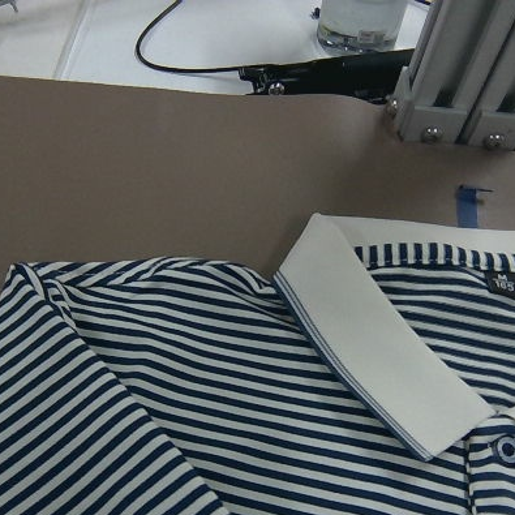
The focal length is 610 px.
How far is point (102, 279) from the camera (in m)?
0.263
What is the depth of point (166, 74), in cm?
51.0
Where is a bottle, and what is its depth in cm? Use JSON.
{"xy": [355, 26], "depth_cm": 50.0}
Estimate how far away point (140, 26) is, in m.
0.539
